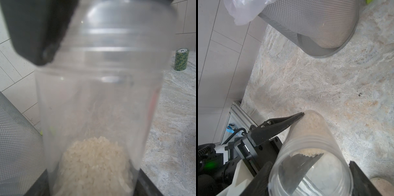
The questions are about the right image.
(1) What distance is point (303, 55) from the camera at?
A: 694 millimetres
B: 182 millimetres
C: 445 millimetres
D: 285 millimetres
Solution: C
(2) the depth at the tabletop at (377, 85)?
A: 163 millimetres
B: 919 millimetres
C: 517 millimetres
D: 290 millimetres
Solution: D
(3) is point (333, 122) behind point (366, 140) depth-wise
A: Yes
B: No
Solution: A
